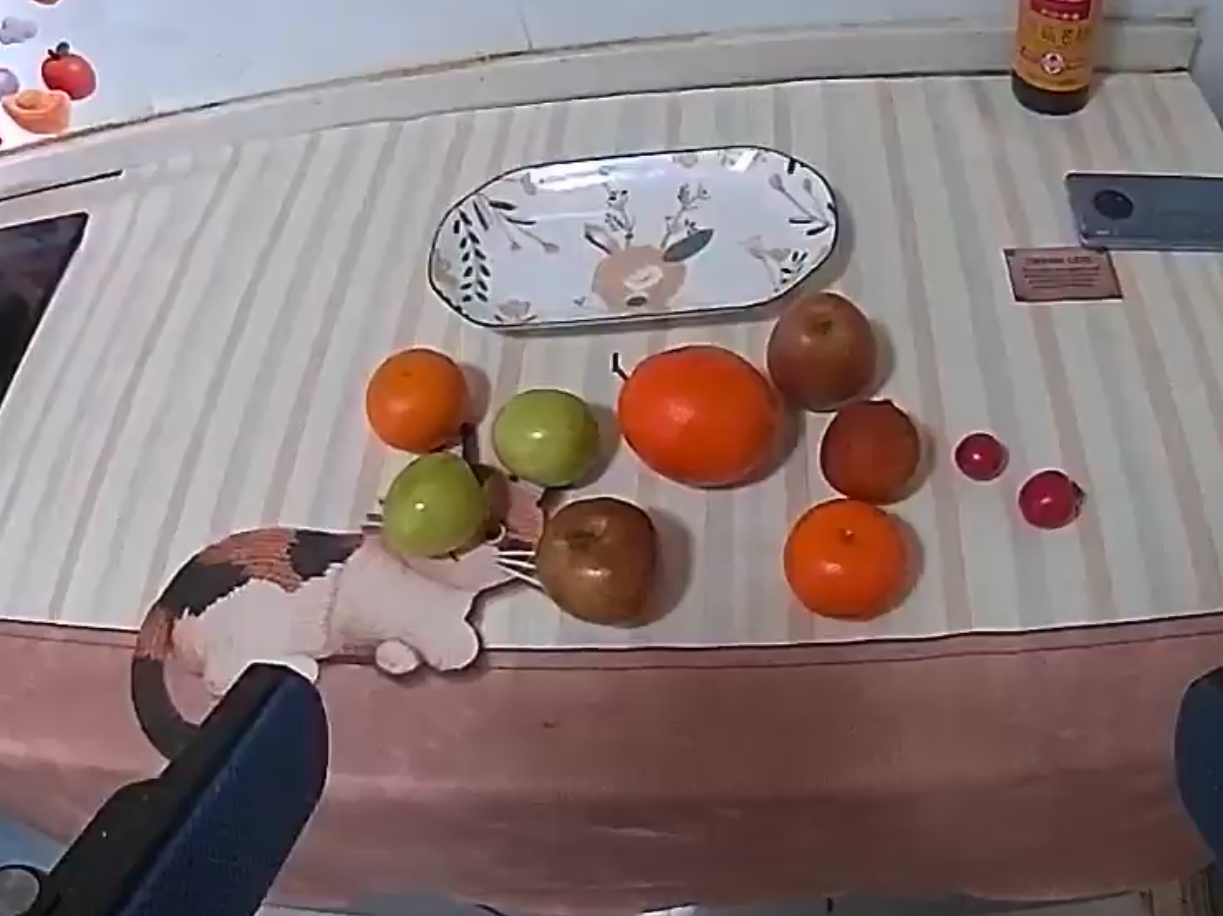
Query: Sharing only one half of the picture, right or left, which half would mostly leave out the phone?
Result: left
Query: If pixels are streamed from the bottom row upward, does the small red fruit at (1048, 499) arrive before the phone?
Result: yes
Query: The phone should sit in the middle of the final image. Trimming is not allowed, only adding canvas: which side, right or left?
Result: right
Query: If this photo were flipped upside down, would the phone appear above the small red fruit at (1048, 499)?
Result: no
